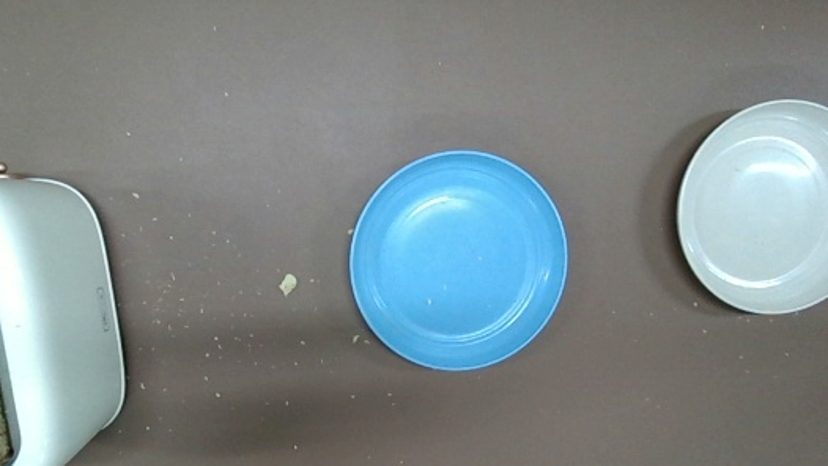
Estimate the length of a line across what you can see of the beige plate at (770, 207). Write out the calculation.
Actual span ~ 19.3 cm
Edges: (760, 104), (760, 314)
Span in pixels = 314 - 104 = 210 px
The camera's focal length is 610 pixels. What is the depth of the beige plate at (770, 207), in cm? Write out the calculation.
Distance from the camera = focal length * actual span / span in pixels = 610 * 19.3 / 210 = 56.1 cm
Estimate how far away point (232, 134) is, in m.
0.54
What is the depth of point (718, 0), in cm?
55.4
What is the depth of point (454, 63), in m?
0.55
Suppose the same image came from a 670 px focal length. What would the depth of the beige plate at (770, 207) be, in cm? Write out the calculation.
Distance from the camera = focal length * actual span / span in pixels = 670 * 19.3 / 210 = 61.6 cm
